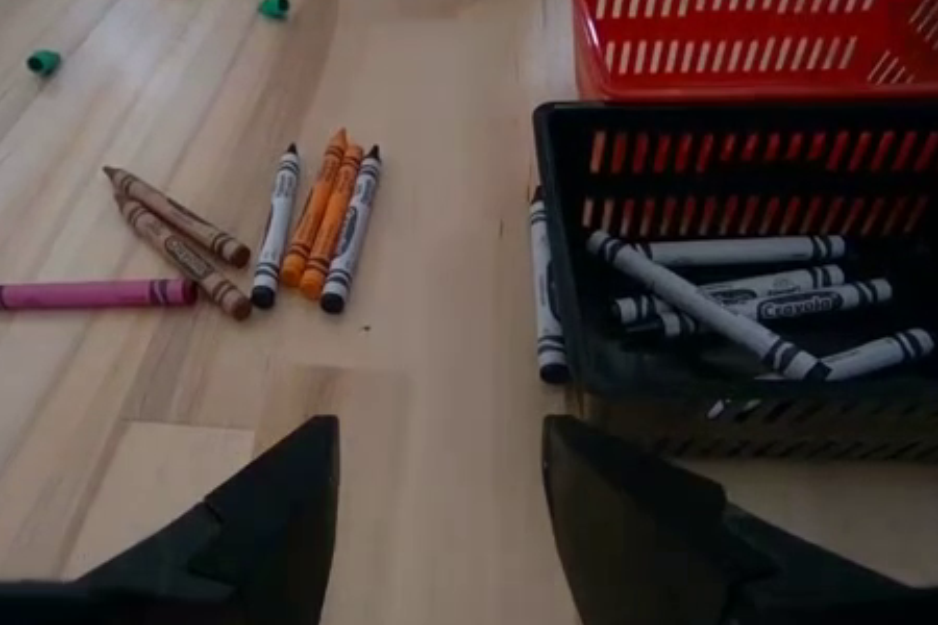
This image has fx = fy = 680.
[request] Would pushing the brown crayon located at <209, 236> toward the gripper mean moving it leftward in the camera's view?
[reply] no
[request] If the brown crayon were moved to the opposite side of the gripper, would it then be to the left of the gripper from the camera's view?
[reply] no
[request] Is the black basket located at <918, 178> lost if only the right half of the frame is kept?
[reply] no
